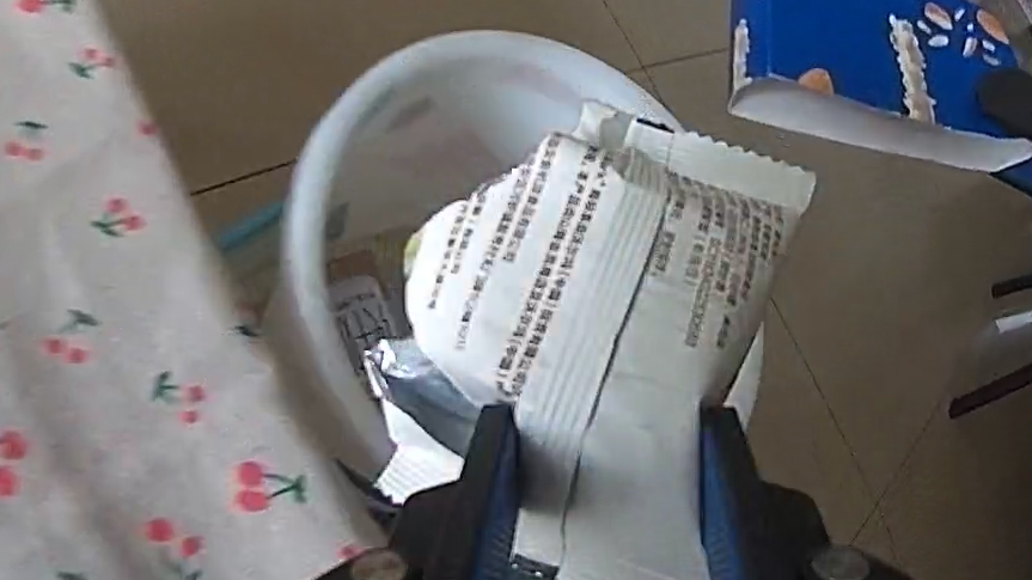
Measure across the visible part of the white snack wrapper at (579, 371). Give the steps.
Actual size: about 8.7 cm
Opposite edges: (536, 565), (635, 121)
Apparent size = sqrt((635 - 536)^2 + (565 - 121)^2) = 455 px
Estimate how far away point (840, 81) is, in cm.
17.2
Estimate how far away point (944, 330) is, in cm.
105.7
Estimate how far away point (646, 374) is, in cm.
12.0
